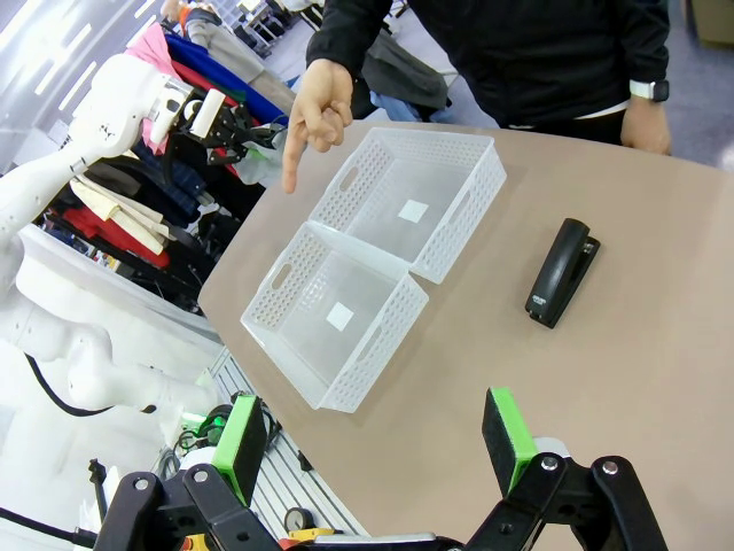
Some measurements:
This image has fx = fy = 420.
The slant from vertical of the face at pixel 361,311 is 88 deg.
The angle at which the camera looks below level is 40 deg.
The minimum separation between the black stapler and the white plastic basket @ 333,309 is 5.9 inches.
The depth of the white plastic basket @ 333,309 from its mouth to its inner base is 2.8 inches.
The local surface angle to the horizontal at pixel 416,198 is 1 deg.
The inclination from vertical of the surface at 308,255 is 7 deg.
